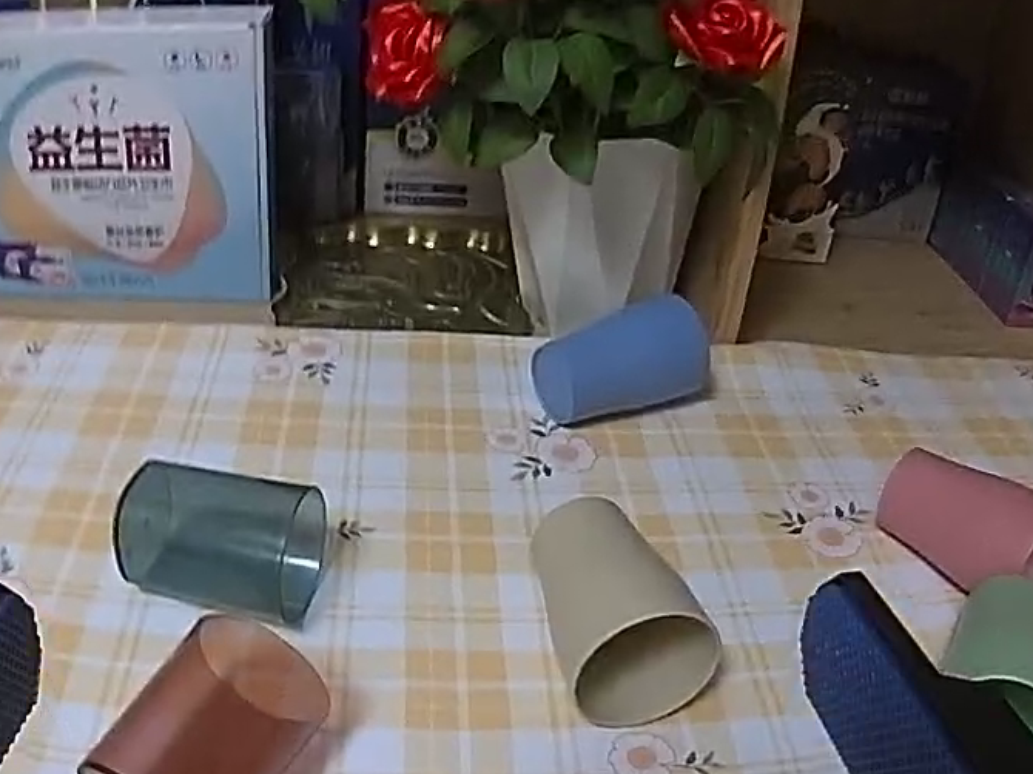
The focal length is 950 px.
Which way does the red cup at (964,523) slide in the picture if it's pulled away from the greyish-beige cup at (656,654), right or left?
right
A tight bounding box around the greyish-beige cup at (656,654) must grow to also include the red cup at (964,523). Which side edge has to be pushed outward, the left or right one?
right
On a centred gripper, which side is a bumper pad against the green cup at (999,648) least needed, left or right?
left
Treating the image as a 2D array with row 0 at the bottom, is the greyish-beige cup at (656,654) in a lower-numbered row than the red cup at (964,523)?
yes
